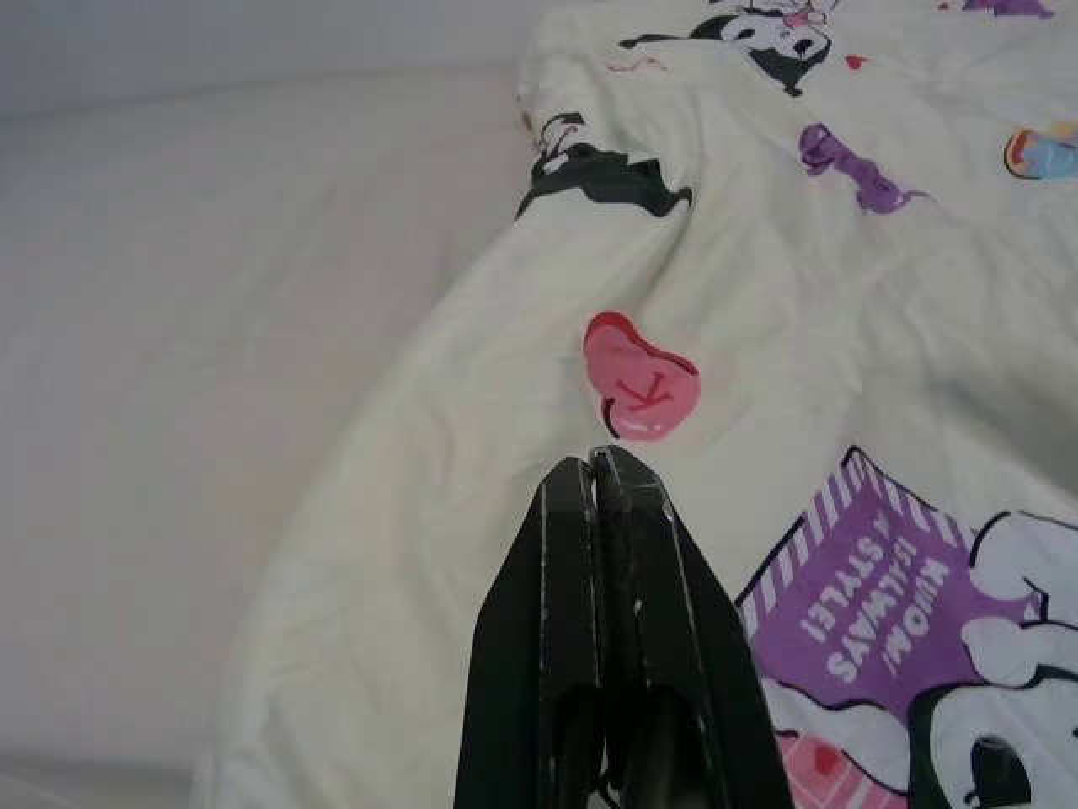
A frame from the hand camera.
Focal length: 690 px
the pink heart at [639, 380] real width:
2 in
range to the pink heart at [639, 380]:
13 in
